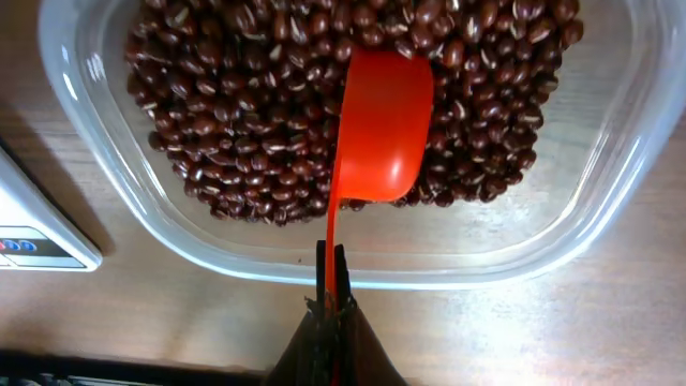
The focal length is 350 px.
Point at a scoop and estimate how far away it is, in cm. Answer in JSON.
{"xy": [389, 84], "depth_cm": 9.8}
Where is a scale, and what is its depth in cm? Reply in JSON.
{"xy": [44, 245], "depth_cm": 24.9}
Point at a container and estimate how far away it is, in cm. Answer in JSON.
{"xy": [470, 246], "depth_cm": 22.3}
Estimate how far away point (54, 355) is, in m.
0.444
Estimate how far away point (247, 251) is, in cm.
25.4
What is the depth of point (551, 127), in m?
0.163
